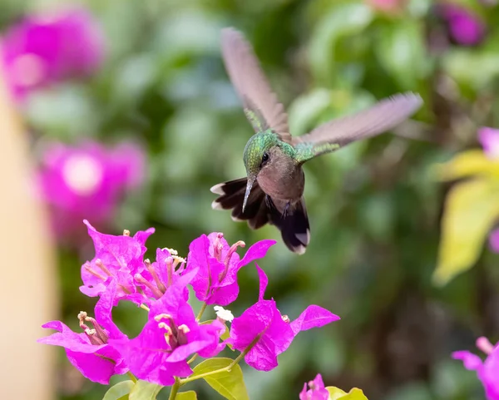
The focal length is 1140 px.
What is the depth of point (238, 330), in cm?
34.6
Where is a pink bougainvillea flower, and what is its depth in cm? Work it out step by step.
Position in the image: (170, 338)
Edge pixels: (139, 377), (197, 271)
Size in pixels = sqrt((197 - 139)**2 + (377 - 271)**2) = 121 px
Real size ~ 3.5 cm
Distance = focal length * real size / size in pixels = 1140 * 3.5 / 121 = 33.0 cm
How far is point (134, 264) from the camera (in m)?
0.355
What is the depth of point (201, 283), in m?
0.350
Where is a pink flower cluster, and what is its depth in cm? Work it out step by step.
Position in the image: (174, 308)
Edge pixels: (44, 326), (336, 316)
Size in pixels = sqrt((336 - 44)**2 + (326 - 316)**2) = 292 px
Real size ~ 8.8 cm
Distance = focal length * real size / size in pixels = 1140 * 8.8 / 292 = 34.4 cm
